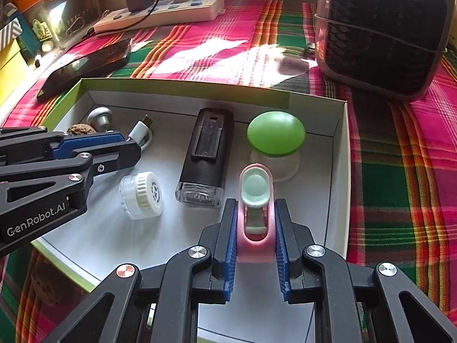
need width of the pink holder
Measure in millimetres. No need to be exact. Leave out the unit.
17
Give me the depth of the pink holder. Measure in millimetres. No need to be exact. Leave out the unit.
109
farther from camera: the small grey fan heater or the black phone?
black phone
